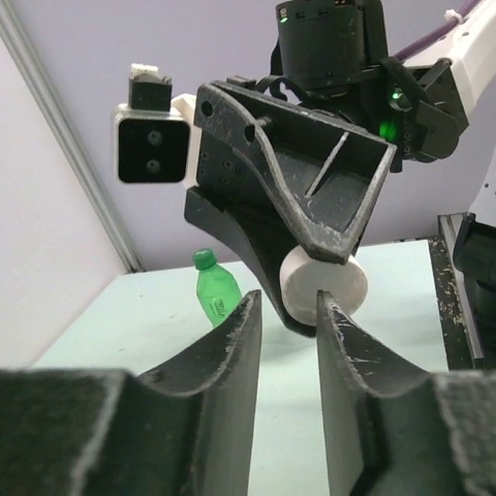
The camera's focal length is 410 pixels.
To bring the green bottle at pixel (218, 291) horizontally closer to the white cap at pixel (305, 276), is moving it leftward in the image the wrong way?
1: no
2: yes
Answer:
2
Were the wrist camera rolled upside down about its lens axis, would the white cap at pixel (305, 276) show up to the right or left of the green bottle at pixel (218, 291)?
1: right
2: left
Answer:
2
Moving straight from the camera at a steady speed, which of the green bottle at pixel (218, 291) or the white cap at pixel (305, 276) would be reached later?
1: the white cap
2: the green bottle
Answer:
2
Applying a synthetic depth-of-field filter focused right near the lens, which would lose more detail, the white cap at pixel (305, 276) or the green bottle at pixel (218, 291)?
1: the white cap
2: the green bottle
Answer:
2
